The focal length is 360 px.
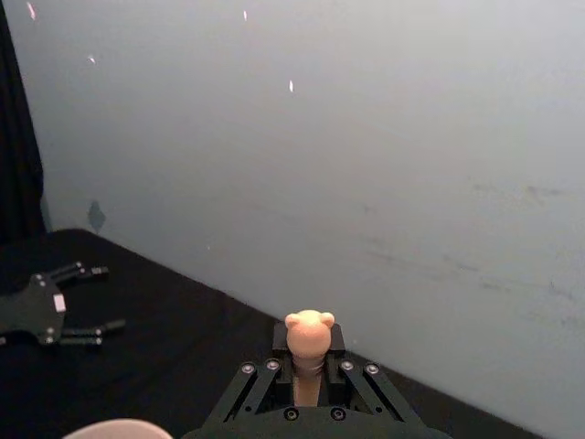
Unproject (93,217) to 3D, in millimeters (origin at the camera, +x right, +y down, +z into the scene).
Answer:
(-443, -6, 807)

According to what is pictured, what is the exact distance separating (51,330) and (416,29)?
1.582 ft

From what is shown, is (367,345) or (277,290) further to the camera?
(277,290)

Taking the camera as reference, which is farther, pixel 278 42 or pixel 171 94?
pixel 171 94

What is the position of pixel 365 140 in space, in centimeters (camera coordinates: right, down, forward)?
(9.3, -9.9, 44.7)

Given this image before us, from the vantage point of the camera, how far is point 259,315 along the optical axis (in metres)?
0.593

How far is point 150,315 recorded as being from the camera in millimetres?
571

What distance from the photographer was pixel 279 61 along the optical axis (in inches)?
18.71

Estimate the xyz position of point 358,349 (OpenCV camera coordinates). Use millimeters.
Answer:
(103, 196, 539)

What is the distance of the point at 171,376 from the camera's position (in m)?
0.461

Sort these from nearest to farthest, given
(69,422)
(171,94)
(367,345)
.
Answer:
(69,422) → (367,345) → (171,94)

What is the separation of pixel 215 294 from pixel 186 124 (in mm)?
295

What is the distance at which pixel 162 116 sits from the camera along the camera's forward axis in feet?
2.009

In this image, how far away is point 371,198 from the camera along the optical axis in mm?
464

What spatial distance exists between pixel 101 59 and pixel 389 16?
0.525 metres

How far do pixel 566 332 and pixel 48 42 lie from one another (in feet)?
3.178

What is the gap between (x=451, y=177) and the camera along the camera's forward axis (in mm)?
408

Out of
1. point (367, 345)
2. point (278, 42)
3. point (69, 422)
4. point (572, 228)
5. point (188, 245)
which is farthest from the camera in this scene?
point (188, 245)

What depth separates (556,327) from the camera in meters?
0.395

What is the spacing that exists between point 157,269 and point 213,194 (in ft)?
0.702

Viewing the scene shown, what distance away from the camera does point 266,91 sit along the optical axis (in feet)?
1.634

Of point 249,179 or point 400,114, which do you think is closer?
point 400,114

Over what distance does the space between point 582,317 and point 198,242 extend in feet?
1.816
